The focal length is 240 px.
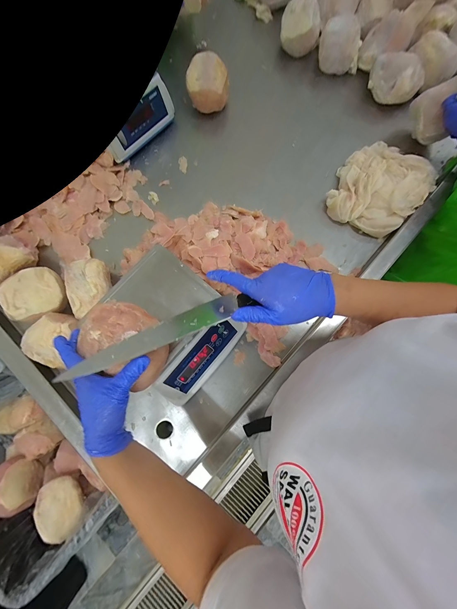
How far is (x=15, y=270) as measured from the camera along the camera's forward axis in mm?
548

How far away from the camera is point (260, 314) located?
31.8cm

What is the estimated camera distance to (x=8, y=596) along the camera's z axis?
0.53m

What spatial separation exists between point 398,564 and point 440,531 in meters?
0.03

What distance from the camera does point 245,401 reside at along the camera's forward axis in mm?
527

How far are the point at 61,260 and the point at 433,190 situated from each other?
3.035 feet

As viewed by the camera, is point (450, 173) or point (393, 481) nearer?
point (393, 481)

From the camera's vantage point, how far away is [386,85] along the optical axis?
27.44 inches

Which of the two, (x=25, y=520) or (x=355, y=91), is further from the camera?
(x=355, y=91)

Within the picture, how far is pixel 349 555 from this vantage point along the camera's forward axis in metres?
0.16

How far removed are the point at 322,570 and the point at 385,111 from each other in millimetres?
1060

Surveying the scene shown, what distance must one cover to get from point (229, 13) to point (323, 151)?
64.8 centimetres

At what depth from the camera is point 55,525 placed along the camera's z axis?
60.9cm

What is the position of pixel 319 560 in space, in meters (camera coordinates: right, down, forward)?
(0.062, 0.174, 0.165)

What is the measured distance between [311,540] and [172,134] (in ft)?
3.00

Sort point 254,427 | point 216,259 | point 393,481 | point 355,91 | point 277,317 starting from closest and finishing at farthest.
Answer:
point 393,481 → point 277,317 → point 254,427 → point 216,259 → point 355,91

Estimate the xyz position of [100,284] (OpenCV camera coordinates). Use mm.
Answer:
(-275, -43, 524)

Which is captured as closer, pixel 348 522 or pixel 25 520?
pixel 348 522

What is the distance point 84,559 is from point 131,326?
1.52 metres

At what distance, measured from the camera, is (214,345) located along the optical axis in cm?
48.9

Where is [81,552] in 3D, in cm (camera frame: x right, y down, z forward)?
(-69.8, 118.2, 116.0)

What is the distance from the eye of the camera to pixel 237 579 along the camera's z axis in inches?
9.21

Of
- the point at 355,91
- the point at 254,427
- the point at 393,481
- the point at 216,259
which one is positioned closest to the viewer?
the point at 393,481
